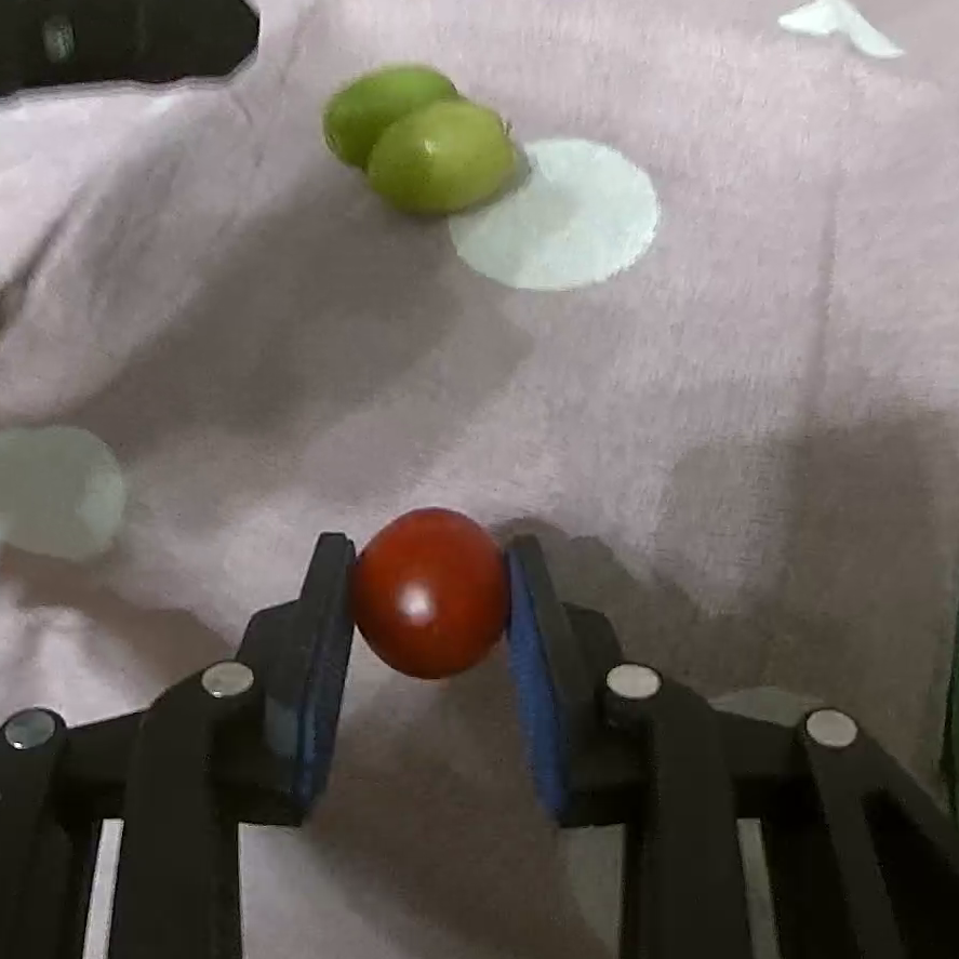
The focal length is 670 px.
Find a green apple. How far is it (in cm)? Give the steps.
Position in the image: (445, 158)
Endpoints: (370, 184), (508, 135)
Apparent span = sqrt((508 - 370)**2 + (184 - 135)**2) = 146 px
Physical span ~ 4.6 cm
Distance = focal length * physical span / apparent span = 670 * 4.6 / 146 = 21.1 cm
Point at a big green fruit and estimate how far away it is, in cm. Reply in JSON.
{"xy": [386, 94], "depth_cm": 21.0}
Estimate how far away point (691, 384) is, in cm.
15.9
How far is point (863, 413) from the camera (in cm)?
12.7
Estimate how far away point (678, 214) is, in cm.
19.6
